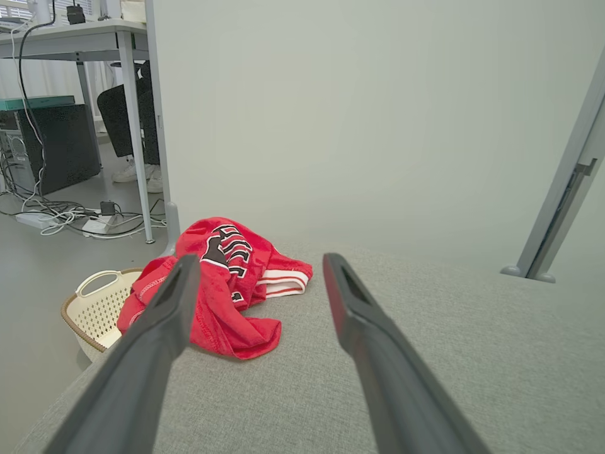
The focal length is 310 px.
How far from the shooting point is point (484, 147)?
70.3 cm

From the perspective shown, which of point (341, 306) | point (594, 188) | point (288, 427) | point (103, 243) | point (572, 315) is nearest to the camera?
point (341, 306)

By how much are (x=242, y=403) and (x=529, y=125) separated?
2.454ft

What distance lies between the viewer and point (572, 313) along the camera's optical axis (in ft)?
1.262

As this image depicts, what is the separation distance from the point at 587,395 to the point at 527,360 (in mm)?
47

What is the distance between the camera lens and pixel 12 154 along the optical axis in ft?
4.838

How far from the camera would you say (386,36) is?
2.217ft

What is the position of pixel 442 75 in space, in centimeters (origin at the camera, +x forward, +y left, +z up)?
(67.6, -28.7, 31.2)

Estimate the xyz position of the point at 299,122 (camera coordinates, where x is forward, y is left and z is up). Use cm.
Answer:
(78.5, 0.9, 26.1)

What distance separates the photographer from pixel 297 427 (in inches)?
8.86

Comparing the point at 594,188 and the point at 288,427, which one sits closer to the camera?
the point at 288,427

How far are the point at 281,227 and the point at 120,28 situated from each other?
833 mm

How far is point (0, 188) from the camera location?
168.6cm

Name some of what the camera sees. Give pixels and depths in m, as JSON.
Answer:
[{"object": "garment", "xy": [228, 286], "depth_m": 0.311}]

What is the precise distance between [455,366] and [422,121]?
0.573m

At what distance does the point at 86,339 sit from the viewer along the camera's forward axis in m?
0.546

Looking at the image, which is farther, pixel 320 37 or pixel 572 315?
pixel 320 37

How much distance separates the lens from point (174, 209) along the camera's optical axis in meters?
0.983
